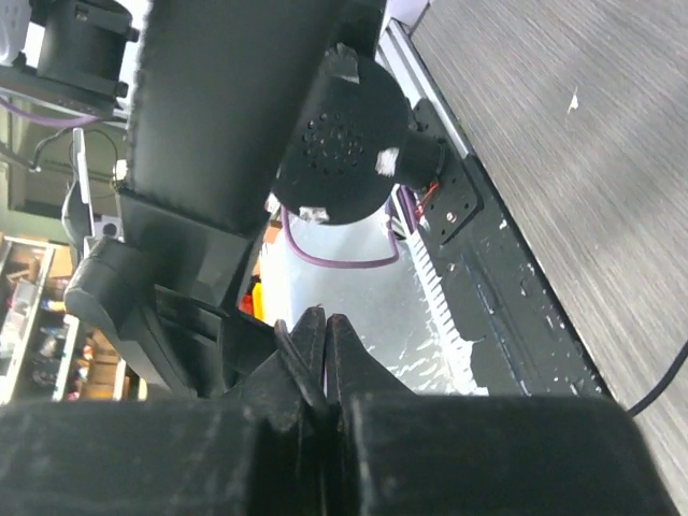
The surface at (x=269, y=276) — depth? In mm, please. Roughly is fine. Digits only.
Answer:
1009
Could you estimate how far the surface at (x=270, y=134) is from the camera? In mm, please. Roughly is fine. Digits only.
Answer:
97
Which of these two is further from the camera: the surface at (x=384, y=362), the surface at (x=344, y=88)?
Answer:
surface at (x=384, y=362)
Along the optical axis, what's the offset from the surface at (x=569, y=275) to the surface at (x=432, y=316)? In mm, please. Roughly is fine. Digits only.
Answer:
132
Depth reading at the surface at (x=483, y=247)? In mm, please. Roughly is fine. Digits only.
Answer:
458
dist the surface at (x=384, y=362) to the surface at (x=344, y=88)? In mm, please. Roughly is fine. Digits only.
Answer:
403
